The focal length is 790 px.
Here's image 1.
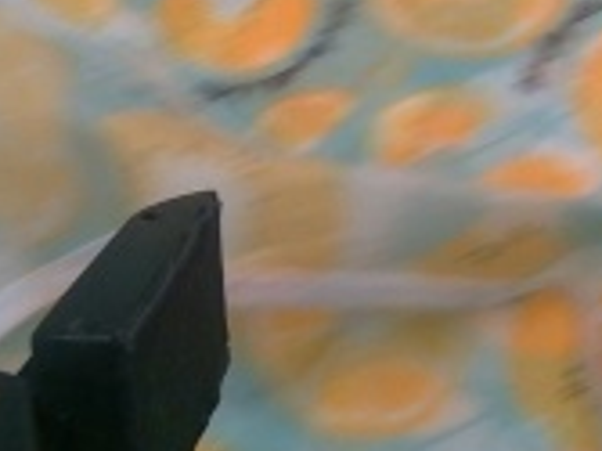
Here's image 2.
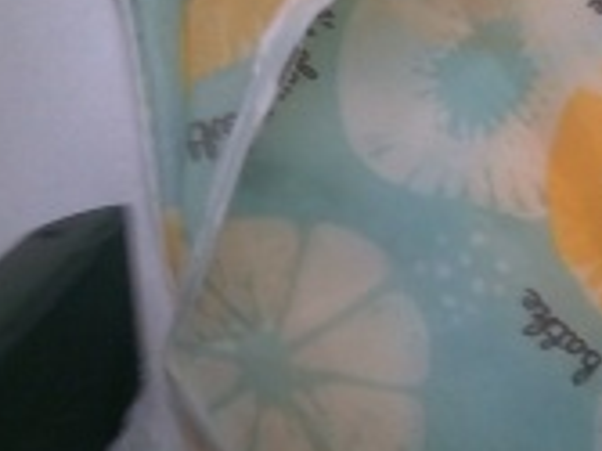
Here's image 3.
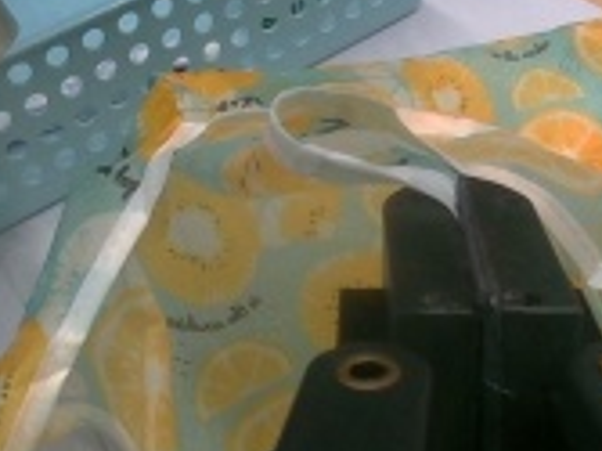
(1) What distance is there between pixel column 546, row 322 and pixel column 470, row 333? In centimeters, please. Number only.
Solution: 0.8
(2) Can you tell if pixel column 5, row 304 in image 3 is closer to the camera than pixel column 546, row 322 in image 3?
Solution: No.
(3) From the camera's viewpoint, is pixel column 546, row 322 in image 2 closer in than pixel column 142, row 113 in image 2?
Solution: Yes.
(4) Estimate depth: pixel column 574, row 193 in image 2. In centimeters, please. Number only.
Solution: 10.5
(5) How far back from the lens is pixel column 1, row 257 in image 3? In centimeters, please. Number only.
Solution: 34.0
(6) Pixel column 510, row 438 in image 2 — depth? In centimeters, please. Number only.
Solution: 9.6
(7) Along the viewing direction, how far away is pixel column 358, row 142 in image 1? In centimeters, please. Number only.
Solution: 19.4
